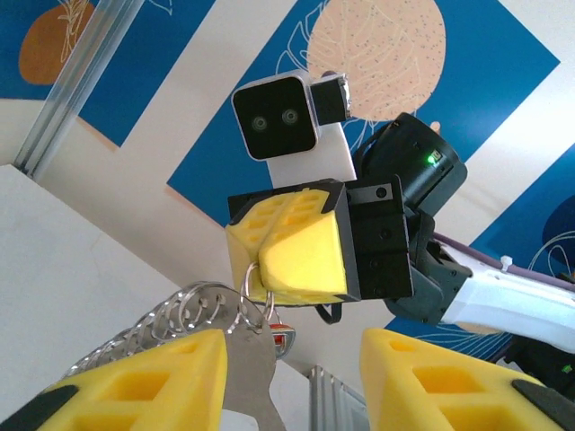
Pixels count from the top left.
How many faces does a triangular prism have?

Five faces

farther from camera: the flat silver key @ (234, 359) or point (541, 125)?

point (541, 125)

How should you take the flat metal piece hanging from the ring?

Grip its flat faces gently and wait for the other gripper to release the ring before pulling.

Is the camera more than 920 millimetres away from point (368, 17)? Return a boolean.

false

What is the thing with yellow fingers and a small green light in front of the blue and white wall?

It is another robot arm with a gripper.

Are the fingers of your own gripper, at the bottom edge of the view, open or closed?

They are open.

